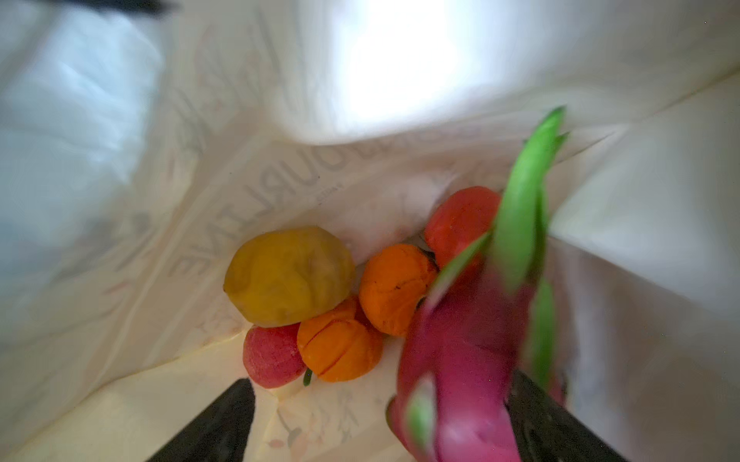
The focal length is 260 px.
Estimate the camera's range to the point at 218,415. Use meters. No need to be exact.
=> 0.07 m
Depth reading at the point at 514,410 (meters)? No need to be exact.
=> 0.09 m
what's the real distance the point at 343,340 to the point at 190,418
Use meters. No need to be exact.
=> 0.11 m
how far is the point at 514,410 from the point at 218,415 in real life
Use meters. No need to be exact.
=> 0.09 m
